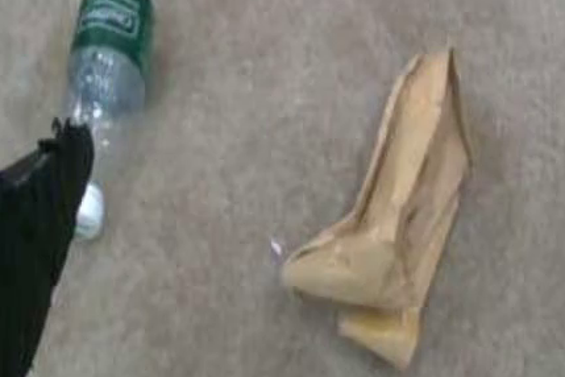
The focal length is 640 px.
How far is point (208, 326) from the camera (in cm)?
41.0
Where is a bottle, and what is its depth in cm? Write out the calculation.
Position in the image: (107, 71)
Edges: (69, 92), (143, 100)
Span in the image = √((143 − 69)² + (100 − 92)²) = 74 px
Actual span ≈ 5.4 cm
Distance from the camera = focal length × actual span / span in the image = 640 × 5.4 / 74 = 46.7 cm
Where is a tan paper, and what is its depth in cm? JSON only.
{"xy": [370, 262], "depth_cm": 33.9}
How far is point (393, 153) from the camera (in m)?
0.383
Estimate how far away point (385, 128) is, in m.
0.419
